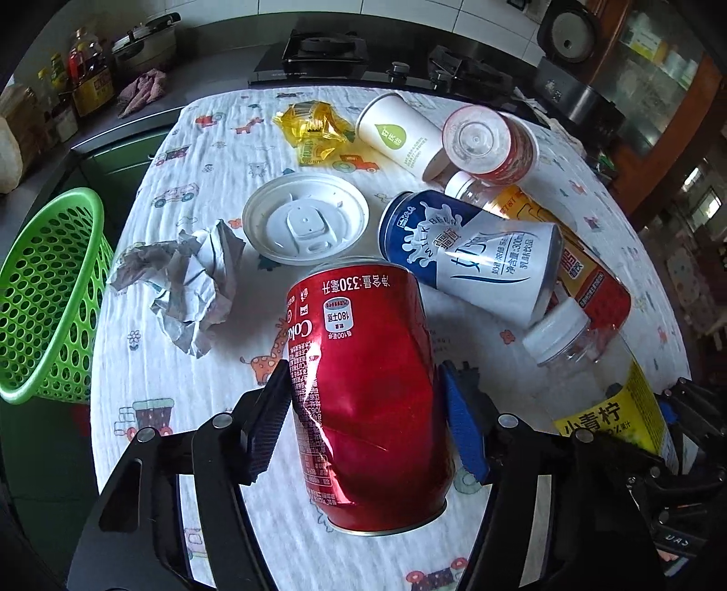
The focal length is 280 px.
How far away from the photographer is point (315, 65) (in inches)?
18.28

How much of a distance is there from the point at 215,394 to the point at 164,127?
535mm

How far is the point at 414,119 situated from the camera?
226 mm

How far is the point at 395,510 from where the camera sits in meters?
0.08

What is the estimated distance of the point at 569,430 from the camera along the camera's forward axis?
0.505 feet

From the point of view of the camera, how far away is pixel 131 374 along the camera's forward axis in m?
0.14

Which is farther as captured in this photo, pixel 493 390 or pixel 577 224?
pixel 577 224

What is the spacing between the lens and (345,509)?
8.1 centimetres

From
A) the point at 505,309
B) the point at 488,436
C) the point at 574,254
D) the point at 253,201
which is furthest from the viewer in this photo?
the point at 253,201

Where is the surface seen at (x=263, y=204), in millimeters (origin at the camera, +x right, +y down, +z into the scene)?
(-83, -72, 209)

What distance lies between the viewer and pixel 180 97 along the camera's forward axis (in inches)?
14.36

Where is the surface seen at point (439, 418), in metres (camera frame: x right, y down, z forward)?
(0.028, 0.048, 0.099)

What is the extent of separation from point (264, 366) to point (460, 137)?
21.3cm

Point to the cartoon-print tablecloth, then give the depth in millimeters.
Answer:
(140, 371), 141 millimeters

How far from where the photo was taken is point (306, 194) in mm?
232

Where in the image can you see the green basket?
(41, 291)

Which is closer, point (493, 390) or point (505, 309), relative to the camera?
point (505, 309)

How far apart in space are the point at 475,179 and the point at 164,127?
55.8 centimetres

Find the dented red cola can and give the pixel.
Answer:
[367,391]

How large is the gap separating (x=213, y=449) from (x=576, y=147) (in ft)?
2.90
